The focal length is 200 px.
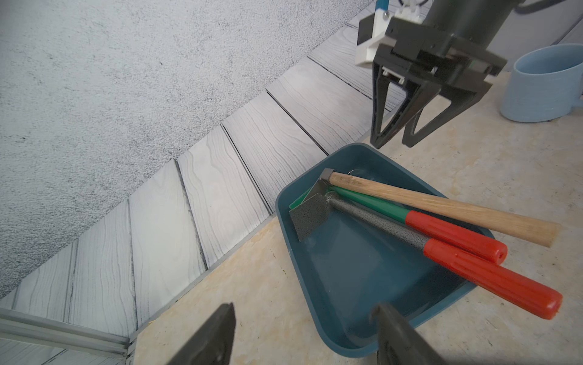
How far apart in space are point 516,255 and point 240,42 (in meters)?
0.567

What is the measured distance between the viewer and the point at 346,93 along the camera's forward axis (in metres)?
0.539

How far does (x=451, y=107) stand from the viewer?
0.674 ft

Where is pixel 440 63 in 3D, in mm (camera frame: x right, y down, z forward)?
(118, -102, 170)

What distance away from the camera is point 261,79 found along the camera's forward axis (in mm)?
457

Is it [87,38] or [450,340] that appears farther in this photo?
[87,38]

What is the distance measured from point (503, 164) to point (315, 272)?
37.5 centimetres

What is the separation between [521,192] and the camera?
1.043 ft

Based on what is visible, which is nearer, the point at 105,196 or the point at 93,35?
the point at 93,35

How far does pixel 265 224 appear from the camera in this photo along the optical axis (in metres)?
0.522

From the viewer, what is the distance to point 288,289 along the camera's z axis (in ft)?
1.273

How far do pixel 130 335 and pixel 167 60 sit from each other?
60.0 centimetres

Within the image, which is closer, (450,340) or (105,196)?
(450,340)

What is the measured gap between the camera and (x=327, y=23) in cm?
46.7

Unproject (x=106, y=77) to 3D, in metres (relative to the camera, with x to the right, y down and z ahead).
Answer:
(-0.342, -0.194, 0.363)

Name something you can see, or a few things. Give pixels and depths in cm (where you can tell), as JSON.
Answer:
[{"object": "red grip", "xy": [453, 235], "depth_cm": 23.3}, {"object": "light blue mug", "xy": [545, 85]}]

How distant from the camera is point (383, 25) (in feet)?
0.598

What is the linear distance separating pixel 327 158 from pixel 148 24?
39.2 centimetres
